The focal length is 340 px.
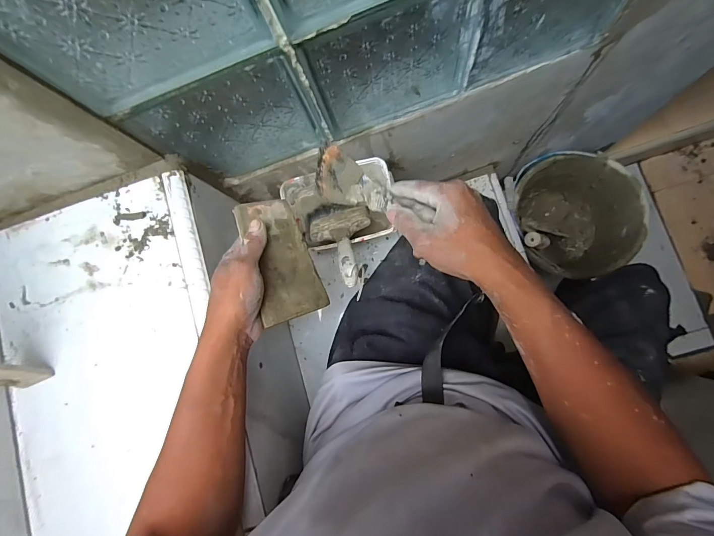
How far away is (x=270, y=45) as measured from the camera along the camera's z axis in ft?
1.018

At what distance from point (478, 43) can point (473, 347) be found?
0.357 metres

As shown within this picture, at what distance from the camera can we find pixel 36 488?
392mm

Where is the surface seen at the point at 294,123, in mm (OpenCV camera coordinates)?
(-79, -182, 435)

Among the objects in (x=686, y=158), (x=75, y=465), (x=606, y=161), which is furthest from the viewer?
(x=686, y=158)

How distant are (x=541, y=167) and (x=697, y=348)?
0.837 metres

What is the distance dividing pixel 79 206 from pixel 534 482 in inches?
21.74

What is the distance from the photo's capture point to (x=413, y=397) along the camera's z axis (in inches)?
15.54

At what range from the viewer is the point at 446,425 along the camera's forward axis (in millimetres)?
308

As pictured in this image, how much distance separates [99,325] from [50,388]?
0.091m

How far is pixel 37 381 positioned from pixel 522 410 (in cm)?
54.7

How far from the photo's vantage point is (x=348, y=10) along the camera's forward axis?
298 millimetres

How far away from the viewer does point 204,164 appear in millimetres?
453

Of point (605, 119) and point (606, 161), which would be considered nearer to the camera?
point (605, 119)

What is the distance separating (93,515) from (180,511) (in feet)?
0.564

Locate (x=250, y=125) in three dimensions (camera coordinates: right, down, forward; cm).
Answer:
(-12.7, -17.0, 41.1)

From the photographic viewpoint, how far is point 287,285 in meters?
0.390

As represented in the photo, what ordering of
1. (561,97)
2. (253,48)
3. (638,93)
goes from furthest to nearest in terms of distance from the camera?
(638,93) > (561,97) > (253,48)

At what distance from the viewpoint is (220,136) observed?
41.3 centimetres

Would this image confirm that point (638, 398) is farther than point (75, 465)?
No

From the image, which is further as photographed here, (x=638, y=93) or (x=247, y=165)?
(x=638, y=93)

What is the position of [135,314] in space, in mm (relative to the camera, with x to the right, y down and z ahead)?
(-256, 54, 398)

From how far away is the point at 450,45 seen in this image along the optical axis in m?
0.380
